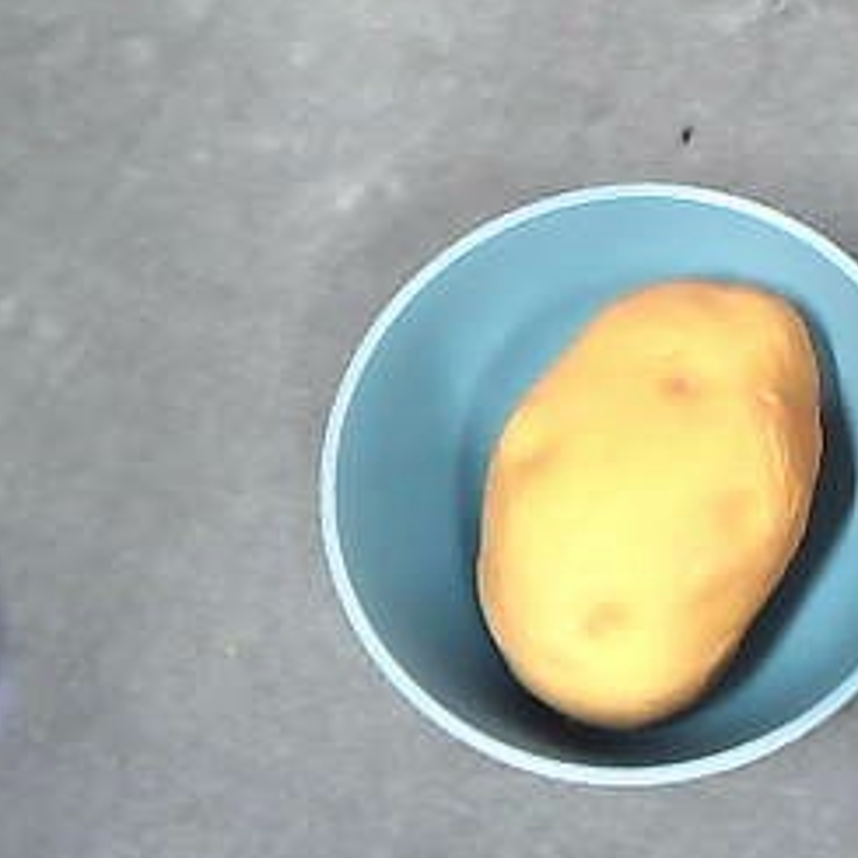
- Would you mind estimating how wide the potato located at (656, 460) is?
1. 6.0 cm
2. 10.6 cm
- 1.
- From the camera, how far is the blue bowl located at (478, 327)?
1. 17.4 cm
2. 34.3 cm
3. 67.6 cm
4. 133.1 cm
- 2.
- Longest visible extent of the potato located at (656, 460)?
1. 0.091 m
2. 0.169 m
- 1.
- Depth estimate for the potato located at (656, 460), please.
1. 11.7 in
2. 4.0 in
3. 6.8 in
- 1.
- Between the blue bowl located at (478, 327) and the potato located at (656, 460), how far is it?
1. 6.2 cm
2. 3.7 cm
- 1.
